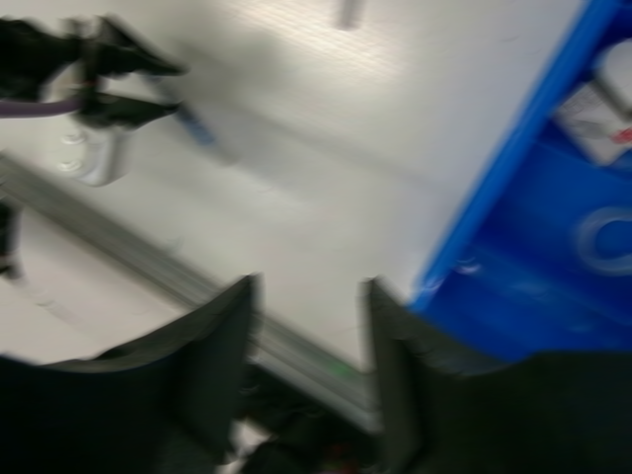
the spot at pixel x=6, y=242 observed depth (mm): 573
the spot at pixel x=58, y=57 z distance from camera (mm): 276
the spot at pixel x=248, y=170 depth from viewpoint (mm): 404
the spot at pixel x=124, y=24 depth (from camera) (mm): 400
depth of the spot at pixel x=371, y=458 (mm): 459
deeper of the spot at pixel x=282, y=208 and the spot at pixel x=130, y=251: spot at pixel x=130, y=251
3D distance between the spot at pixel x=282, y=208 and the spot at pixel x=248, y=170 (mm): 54
